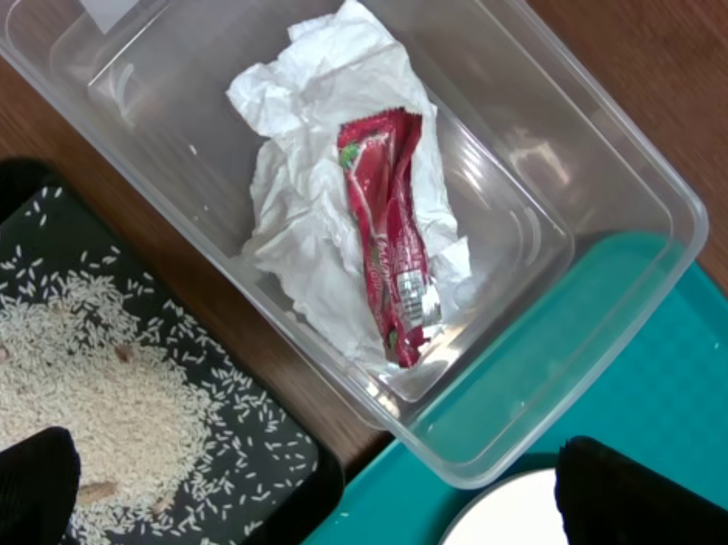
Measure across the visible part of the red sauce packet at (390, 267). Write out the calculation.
Actual span ≈ 13.5 cm
Edges: (377, 115), (399, 365)
Span in the image = √((399 - 377)² + (365 - 115)²) = 251 px
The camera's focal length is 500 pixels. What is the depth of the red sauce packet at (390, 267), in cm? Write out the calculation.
Distance = focal length × actual span / span in the image = 500 × 13.5 / 251 = 26.9 cm
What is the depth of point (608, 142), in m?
0.250
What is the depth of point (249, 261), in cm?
27.4
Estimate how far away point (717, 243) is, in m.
0.363
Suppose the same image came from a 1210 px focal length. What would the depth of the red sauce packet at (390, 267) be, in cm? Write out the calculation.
Distance = focal length × actual span / span in the image = 1210 × 13.5 / 251 = 65.1 cm
